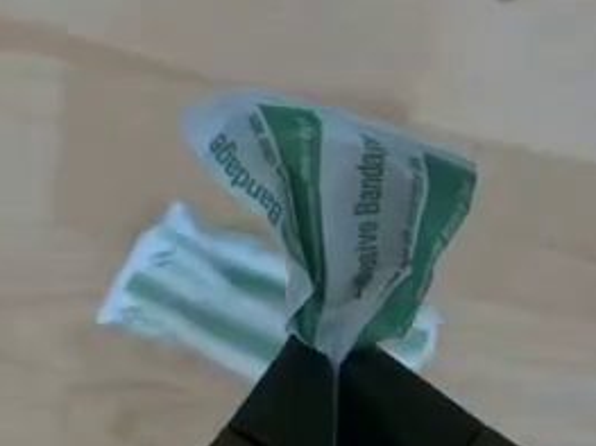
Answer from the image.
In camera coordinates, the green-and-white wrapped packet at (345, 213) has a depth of 3.9 inches.
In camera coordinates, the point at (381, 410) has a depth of 3.1 inches.
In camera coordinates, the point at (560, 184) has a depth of 8.3 inches.
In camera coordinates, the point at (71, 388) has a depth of 8.8 inches.
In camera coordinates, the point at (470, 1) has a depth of 7.5 inches.
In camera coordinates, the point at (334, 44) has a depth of 7.5 inches.
